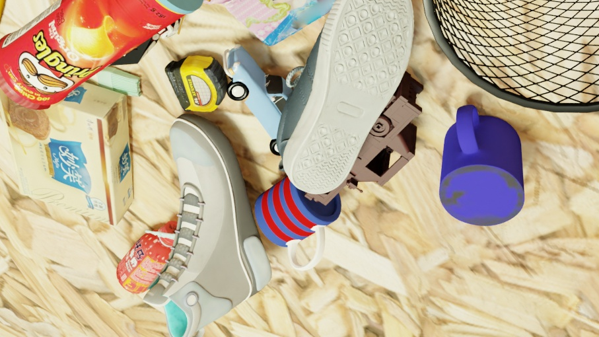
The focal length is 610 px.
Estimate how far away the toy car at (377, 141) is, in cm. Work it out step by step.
Endpoints: (422, 84), (323, 204)
Physical size ≈ 16.8 cm
Apparent size = √((422 − 323)² + (204 − 84)²) = 156 px
Distance from the camera = focal length × physical size ÷ apparent size = 610 × 16.8 ÷ 156 = 65.7 cm
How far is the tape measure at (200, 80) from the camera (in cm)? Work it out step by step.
Endpoints: (169, 81), (228, 81)
Physical size ≈ 6.7 cm
Apparent size = 228 − 169 = 59 px
Distance from the camera = focal length × physical size ÷ apparent size = 610 × 6.7 ÷ 59 = 69.3 cm
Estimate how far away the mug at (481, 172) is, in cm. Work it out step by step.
Endpoints: (472, 104), (472, 225)
Physical size ≈ 12.2 cm
Apparent size = 225 − 104 = 121 px
Distance from the camera = focal length × physical size ÷ apparent size = 610 × 12.2 ÷ 121 = 61.5 cm
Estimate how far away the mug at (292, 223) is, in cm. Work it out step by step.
Endpoints: (336, 195), (304, 271)
Physical size ≈ 9.8 cm
Apparent size = √((336 − 304)² + (271 − 195)²) = 82 px
Distance from the camera = focal length × physical size ÷ apparent size = 610 × 9.8 ÷ 82 = 72.9 cm
